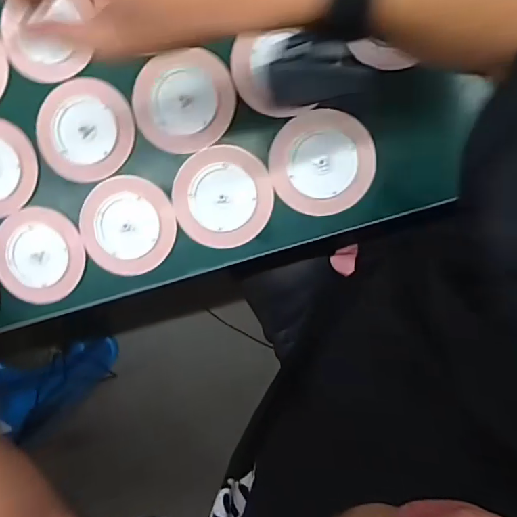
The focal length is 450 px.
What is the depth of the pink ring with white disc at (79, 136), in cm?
47.0
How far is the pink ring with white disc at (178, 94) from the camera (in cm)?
45.5
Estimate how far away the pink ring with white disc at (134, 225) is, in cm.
47.8
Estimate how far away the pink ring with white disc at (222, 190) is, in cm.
46.4
